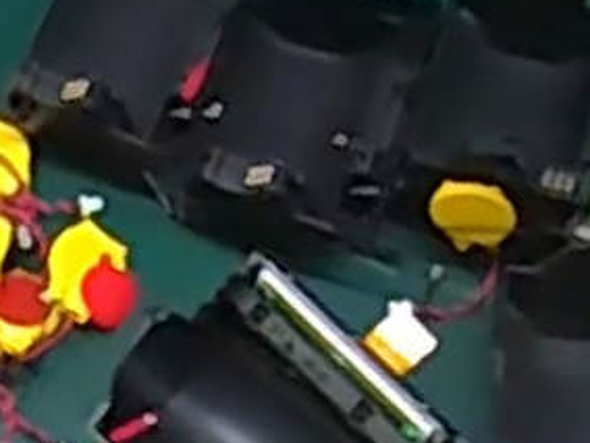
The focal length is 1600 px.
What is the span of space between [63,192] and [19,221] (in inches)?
0.60

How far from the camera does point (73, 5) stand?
42.3 cm

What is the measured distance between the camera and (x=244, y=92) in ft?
1.322

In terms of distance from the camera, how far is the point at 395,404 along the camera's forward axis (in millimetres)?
356

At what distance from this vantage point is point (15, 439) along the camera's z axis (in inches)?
14.73

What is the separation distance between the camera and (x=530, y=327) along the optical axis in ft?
1.236

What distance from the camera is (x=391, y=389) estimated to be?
14.07 inches

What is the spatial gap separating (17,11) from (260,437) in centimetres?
13.5

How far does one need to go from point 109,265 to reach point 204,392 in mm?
41

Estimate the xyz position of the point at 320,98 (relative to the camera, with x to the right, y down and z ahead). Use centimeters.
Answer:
(0.7, -3.1, 40.7)

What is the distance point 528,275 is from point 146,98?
10.9cm

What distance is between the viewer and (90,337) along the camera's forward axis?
0.385 meters

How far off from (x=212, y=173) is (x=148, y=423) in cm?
6.2

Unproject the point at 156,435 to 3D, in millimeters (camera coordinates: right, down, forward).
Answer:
(-33, 50, 376)

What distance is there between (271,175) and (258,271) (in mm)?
22

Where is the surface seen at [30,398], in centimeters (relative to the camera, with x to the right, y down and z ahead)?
(-6.3, 4.2, 37.8)

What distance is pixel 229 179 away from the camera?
0.370 m

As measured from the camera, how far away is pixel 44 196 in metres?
0.405
